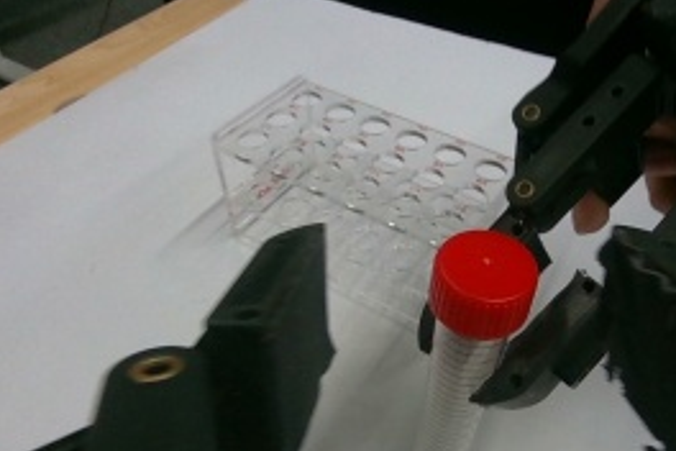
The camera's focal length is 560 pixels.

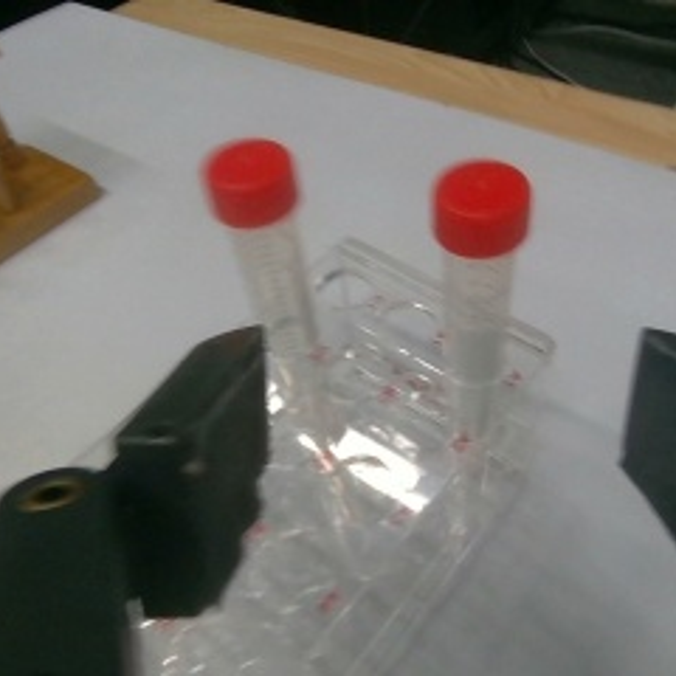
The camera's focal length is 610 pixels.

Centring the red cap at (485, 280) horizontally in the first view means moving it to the left.
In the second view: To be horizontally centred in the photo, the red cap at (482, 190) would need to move left.
